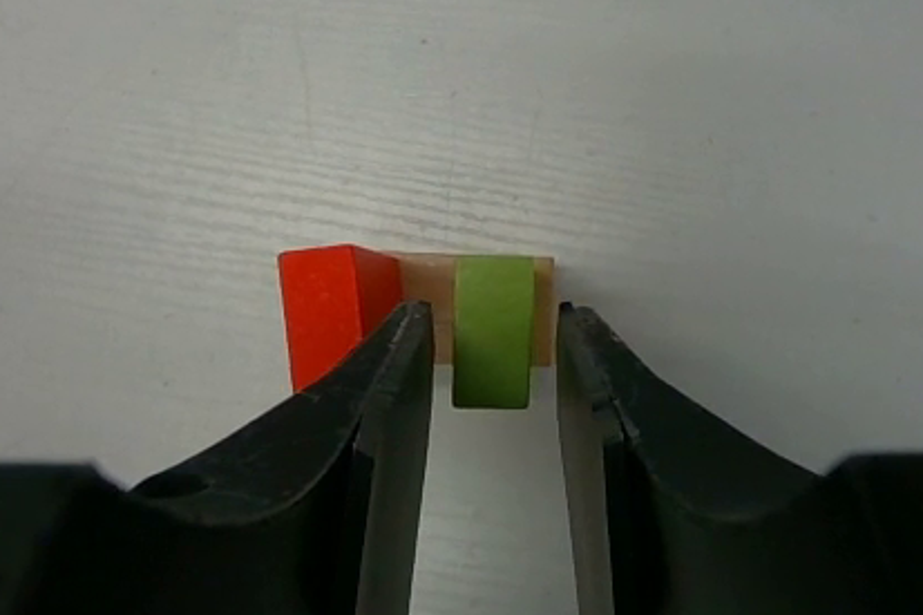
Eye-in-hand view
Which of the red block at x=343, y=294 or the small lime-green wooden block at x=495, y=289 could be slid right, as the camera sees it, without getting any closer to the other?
the small lime-green wooden block
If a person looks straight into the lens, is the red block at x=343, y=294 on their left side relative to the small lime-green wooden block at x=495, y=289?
no
